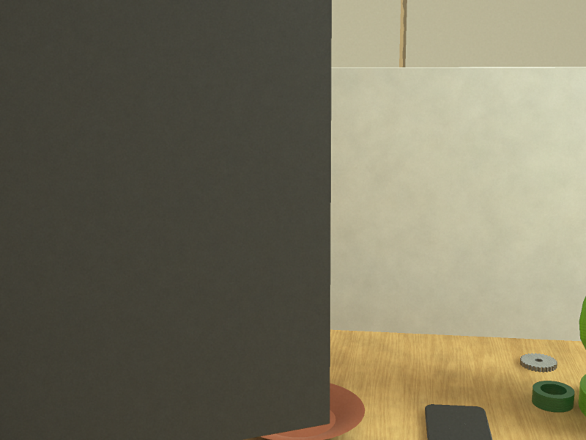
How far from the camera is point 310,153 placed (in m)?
0.57

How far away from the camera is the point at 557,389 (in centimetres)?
99.0

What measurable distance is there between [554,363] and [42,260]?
2.602 ft

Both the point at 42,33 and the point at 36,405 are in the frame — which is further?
the point at 36,405

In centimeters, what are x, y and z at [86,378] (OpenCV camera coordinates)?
(-14.7, 11.3, 55.1)

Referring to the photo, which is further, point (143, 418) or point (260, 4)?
point (143, 418)

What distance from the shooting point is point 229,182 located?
0.56m

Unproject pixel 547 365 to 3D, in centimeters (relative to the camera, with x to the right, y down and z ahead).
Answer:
(35.3, 20.2, 107.4)

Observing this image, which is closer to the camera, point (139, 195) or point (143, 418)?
point (139, 195)

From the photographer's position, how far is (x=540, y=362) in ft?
3.56

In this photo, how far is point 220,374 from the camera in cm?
58.5

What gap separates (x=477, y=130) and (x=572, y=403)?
59.0cm

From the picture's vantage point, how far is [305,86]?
55.8 centimetres

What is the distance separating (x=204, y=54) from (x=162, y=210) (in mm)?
111

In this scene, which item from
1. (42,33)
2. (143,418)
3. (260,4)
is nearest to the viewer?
(42,33)

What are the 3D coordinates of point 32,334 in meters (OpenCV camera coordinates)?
(-0.179, 0.078, 0.531)

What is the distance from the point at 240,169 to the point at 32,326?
7.08 inches

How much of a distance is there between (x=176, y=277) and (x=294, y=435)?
1.340 ft

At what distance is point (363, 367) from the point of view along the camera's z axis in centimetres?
108.9

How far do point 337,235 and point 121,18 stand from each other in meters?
1.01

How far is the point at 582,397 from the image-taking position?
0.94 meters

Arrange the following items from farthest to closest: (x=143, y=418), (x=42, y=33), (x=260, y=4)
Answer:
1. (x=143, y=418)
2. (x=260, y=4)
3. (x=42, y=33)

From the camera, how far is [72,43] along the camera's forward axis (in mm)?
499
